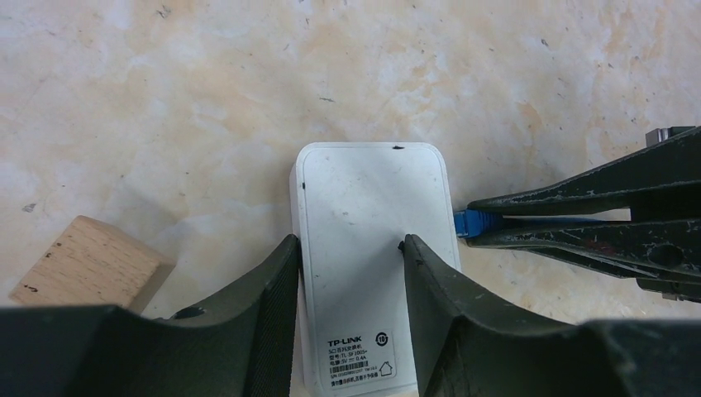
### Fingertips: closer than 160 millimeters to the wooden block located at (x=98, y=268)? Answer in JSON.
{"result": true}

